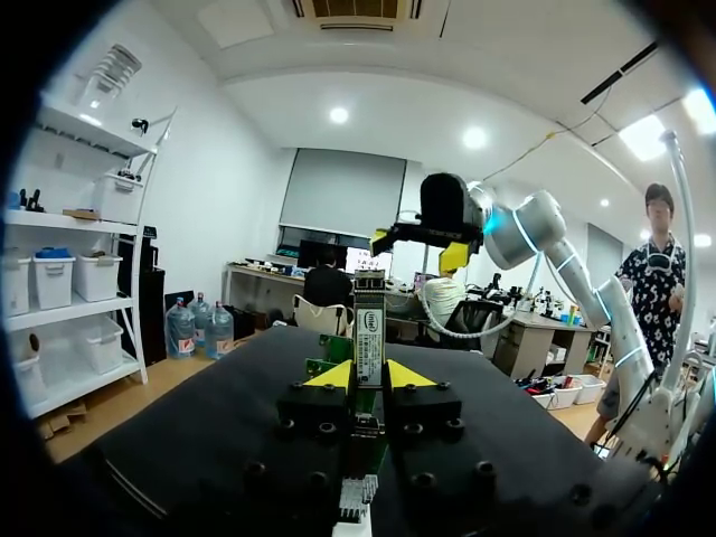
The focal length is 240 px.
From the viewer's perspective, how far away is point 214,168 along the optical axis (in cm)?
188.4

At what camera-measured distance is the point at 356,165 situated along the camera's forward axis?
3163mm

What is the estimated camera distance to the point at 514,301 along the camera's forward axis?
78.15 inches

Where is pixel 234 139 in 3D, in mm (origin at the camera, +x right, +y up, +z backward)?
(-1524, 1522, -2026)

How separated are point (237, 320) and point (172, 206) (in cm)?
132.4

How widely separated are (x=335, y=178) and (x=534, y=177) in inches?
111.82

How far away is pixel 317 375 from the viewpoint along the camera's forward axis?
178 mm

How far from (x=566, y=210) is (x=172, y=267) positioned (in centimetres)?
505.0

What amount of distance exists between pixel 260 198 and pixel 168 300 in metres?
1.905

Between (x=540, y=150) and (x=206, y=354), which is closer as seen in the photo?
(x=206, y=354)

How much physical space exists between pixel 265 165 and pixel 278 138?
425 mm

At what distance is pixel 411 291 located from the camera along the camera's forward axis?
8.881 feet

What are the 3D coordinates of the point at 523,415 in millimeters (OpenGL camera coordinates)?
(299, -276, -322)

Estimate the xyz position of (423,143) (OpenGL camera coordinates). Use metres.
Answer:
(0.653, 1.559, -2.467)

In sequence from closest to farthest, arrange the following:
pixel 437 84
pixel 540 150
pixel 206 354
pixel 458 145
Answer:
pixel 437 84
pixel 206 354
pixel 540 150
pixel 458 145

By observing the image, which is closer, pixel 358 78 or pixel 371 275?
pixel 371 275

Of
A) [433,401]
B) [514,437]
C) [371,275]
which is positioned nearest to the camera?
[433,401]

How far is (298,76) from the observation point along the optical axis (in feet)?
4.675

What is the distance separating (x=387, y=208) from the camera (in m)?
3.150

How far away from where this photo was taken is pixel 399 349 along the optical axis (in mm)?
679

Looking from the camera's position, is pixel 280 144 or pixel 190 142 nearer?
pixel 190 142

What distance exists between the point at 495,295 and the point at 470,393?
1.860m

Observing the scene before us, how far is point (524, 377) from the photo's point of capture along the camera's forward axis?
1.588 meters
